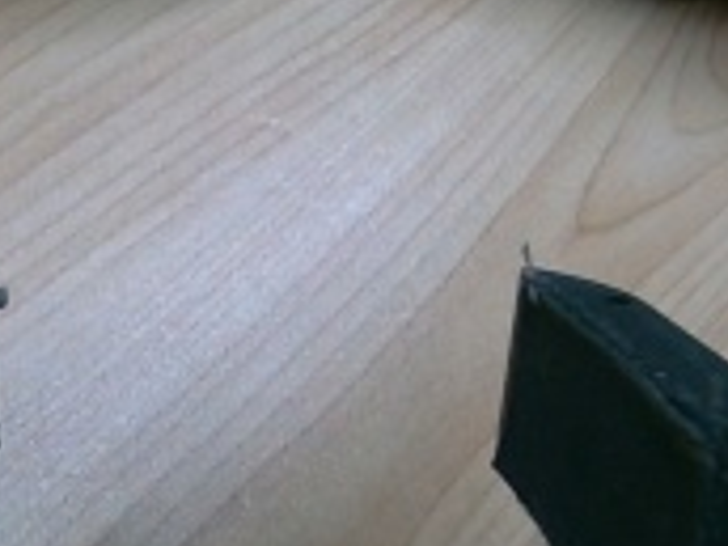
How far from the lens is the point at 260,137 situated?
6.41 inches

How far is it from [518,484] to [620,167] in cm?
8.4

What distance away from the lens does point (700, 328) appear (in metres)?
0.154

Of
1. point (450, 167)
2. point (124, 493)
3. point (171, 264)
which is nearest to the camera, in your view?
point (124, 493)

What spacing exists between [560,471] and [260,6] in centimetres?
12.0

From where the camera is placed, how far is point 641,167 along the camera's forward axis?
0.171 metres

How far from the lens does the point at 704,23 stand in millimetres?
195

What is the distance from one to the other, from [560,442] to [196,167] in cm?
8.6

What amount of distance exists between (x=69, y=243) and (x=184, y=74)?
43 millimetres

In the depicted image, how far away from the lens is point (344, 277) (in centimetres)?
14.9

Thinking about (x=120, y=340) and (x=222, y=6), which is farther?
(x=222, y=6)

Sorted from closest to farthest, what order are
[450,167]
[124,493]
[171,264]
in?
[124,493], [171,264], [450,167]

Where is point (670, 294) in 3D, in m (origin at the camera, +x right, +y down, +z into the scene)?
(0.046, 0.003, 0.156)

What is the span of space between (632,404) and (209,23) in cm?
12.3

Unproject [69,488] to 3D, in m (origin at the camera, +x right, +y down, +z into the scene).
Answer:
(-0.041, 0.030, 0.122)

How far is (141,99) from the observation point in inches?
6.45

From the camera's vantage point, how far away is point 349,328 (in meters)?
0.144

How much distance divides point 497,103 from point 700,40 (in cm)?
4.5

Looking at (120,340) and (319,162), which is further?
(319,162)

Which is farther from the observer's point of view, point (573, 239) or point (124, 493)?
point (573, 239)

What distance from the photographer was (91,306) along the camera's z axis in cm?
13.8

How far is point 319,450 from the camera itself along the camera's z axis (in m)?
0.132

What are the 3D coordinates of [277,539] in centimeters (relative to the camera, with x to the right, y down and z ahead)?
(-1.2, 3.6, 12.3)
